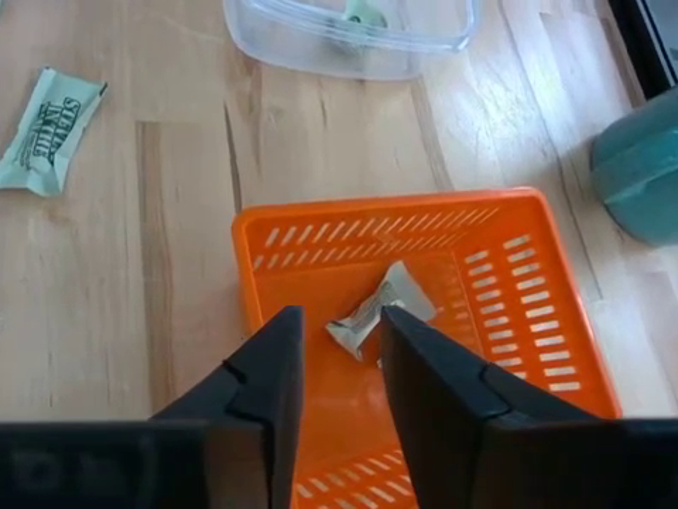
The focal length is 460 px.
**Question:** If only the right half of the picture were kept, would the teal cup be cropped out?
**Answer:** no

**Question:** Which side of the teal cup needs a block so the packet seen at [33, 167] can't slide sideways into it, left or right, from the camera's view?
**Answer:** left

**Question:** If you had to point to where the orange basket seen at [475, 245] is, would you point right or left of centre?
**Answer:** right

